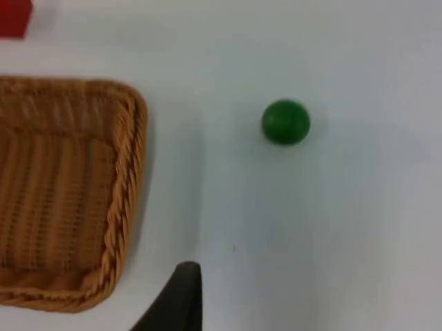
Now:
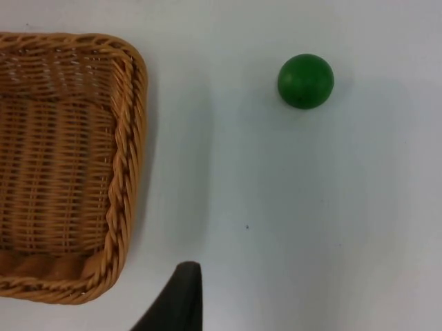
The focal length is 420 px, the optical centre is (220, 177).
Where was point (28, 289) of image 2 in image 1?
[30, 299]
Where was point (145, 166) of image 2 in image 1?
[141, 194]
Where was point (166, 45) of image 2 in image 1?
[163, 90]
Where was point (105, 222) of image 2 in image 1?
[102, 242]
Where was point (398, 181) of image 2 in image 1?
[369, 211]
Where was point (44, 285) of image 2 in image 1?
[45, 295]
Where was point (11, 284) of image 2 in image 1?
[14, 294]
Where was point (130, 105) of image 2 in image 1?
[131, 138]
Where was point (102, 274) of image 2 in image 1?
[100, 285]
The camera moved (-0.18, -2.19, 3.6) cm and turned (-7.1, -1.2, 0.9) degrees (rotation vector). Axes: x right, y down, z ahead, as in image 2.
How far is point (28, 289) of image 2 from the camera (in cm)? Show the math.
Match in image 1: (30, 299)
Lens distortion: small
Without the rotation = (30, 299) rotated by (7.1, 1.2, -0.9) degrees = (47, 246)
Parallax in y = 246 - 289 = -43 px
Pixels from centre = 246 - 177 = 69 px
Depth = (focal length · move down - pixels from centre · move ahead) / parallax = (420 · (-2.19) - 69 · 3.6) / (-43) = (-919.8 - 248.4) / (-43) = -1168.2 / (-43) = 27.2 cm
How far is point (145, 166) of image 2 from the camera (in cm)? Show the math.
Match in image 1: (141, 194)
Lens distortion: small
Without the rotation = (141, 194) rotated by (7.1, 1.2, -0.9) degrees = (150, 143)
Parallax in y = 143 - 166 = -23 px
Pixels from centre = 143 - 177 = -34 px
Depth = (focal length · move down - pixels from centre · move ahead) / parallax = (420 · (-2.19) - (-34) · 3.6) / (-23) = (-919.8 - (-122.4)) / (-23) = -797.4 / (-23) = 34.7 cm
